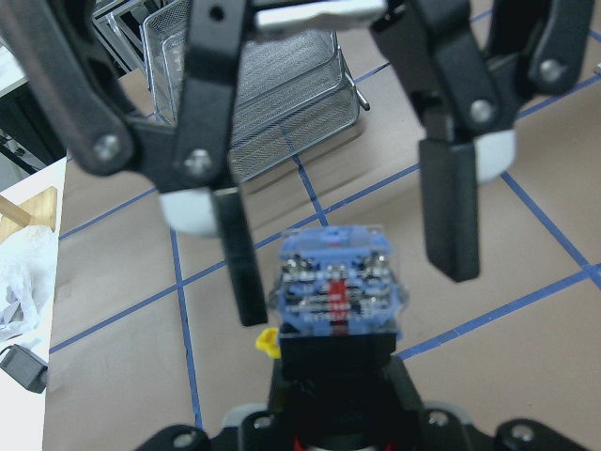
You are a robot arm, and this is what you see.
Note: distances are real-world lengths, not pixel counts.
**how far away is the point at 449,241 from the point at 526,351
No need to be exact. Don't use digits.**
Thirty-nine centimetres

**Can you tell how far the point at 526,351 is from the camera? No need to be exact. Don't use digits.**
Forty-four centimetres

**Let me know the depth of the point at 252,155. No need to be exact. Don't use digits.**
Seventy-four centimetres

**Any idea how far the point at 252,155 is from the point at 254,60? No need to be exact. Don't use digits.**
Nineteen centimetres

